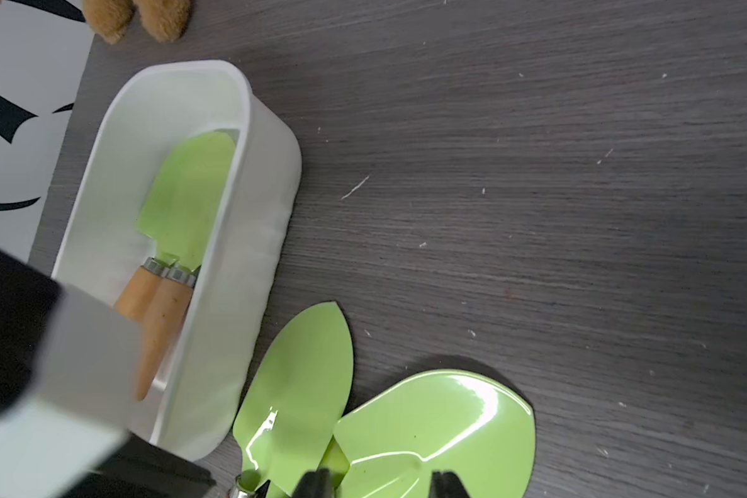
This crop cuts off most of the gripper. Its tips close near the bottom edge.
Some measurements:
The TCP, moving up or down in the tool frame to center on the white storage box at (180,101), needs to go 4.1 centimetres up.
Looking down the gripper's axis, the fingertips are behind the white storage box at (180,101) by 25.9 centimetres.
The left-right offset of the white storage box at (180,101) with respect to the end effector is 15.4 centimetres left.
